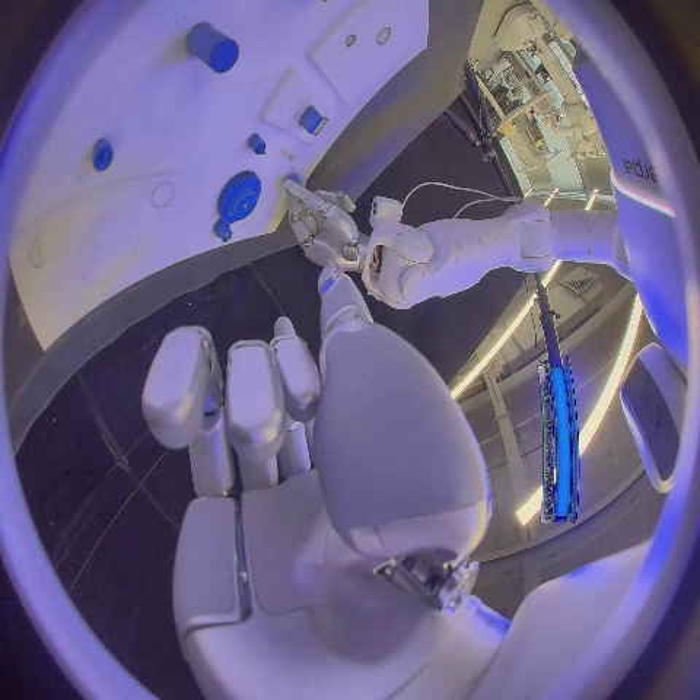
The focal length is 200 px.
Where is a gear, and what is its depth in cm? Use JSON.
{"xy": [236, 194], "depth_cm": 18.3}
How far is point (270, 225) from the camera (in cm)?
34.4
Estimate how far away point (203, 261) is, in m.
0.245
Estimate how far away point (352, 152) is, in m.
0.338
